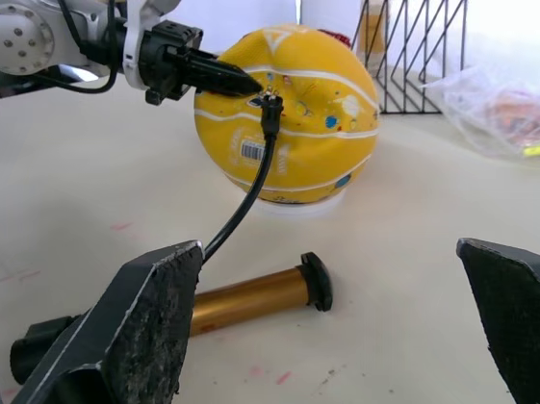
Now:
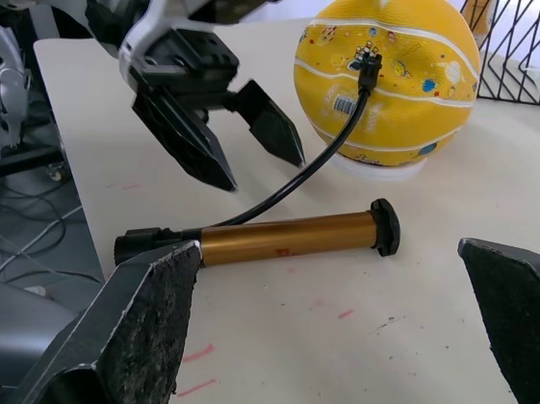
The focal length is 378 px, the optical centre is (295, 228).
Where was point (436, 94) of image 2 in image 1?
[339, 129]
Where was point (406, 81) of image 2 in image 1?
[309, 119]
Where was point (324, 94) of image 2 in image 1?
[230, 142]
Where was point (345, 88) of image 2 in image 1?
[248, 133]
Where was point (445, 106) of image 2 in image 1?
[350, 138]
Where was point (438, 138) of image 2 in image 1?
[351, 169]
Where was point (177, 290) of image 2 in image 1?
on the gripper
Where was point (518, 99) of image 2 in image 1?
[423, 110]
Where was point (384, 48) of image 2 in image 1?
[283, 91]
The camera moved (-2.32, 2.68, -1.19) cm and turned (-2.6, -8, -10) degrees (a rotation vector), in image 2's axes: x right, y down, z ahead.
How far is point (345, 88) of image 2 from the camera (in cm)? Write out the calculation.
Match in image 1: (248, 133)
Lens distortion: small
With the camera's turn undone = (248, 133) rotated by (2.6, 8, 10) degrees = (319, 113)
Disparity in x = 319 - 345 = -26 px
Pixels from centre = 319 - 295 = 24 px
Depth = (focal length · move right - pixels from centre · move ahead) / disparity = (378 · (-2.32) - 24 · (-1.19)) / (-26) = (-876.96 - (-28.56)) / (-26) = -848.4 / (-26) = 32.6 cm
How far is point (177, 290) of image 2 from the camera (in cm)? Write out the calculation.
Match in image 1: it moves with the camera, so can't triangulate
Depth ≈ 8.5 cm
